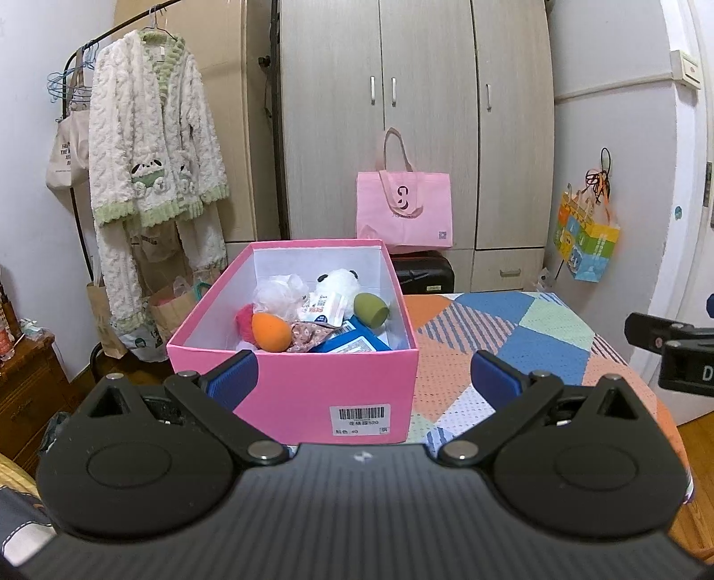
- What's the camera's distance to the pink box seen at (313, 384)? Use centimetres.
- Around 24.4 centimetres.
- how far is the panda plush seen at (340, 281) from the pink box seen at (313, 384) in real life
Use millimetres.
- Just about 224 millimetres.
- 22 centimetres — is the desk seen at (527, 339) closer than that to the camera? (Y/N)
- N
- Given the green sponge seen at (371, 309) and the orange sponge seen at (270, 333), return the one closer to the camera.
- The orange sponge, I think.
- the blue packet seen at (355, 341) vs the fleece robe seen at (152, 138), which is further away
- The fleece robe is farther.
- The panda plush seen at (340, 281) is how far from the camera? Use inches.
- 17.9 inches or so.
